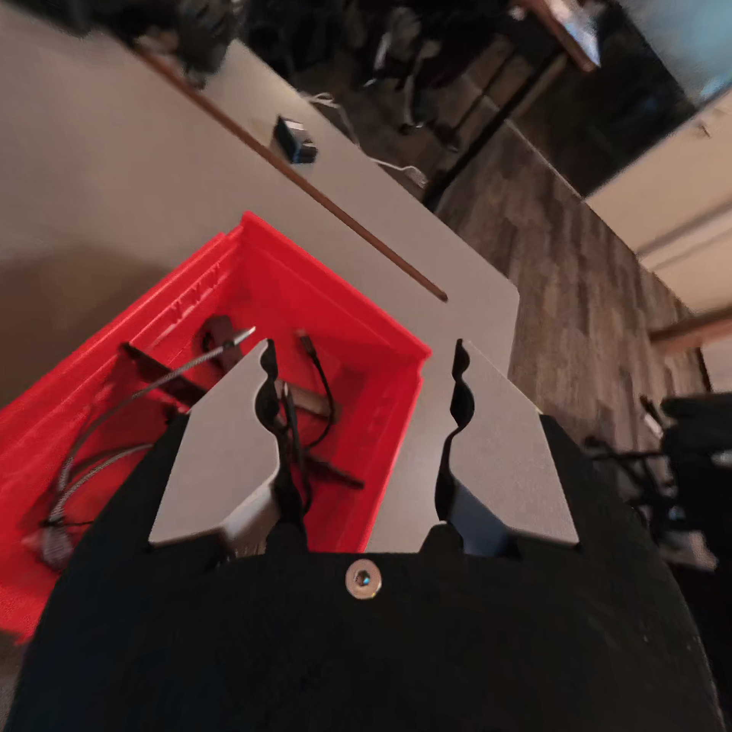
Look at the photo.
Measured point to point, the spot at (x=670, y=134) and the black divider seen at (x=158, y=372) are 4175 mm apart.
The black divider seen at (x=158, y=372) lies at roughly 219 mm from the camera.
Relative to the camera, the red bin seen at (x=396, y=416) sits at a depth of 278 mm.
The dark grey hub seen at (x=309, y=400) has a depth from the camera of 322 mm.
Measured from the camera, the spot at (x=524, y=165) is 2826 mm away.
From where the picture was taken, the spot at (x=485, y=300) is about 562 mm away.
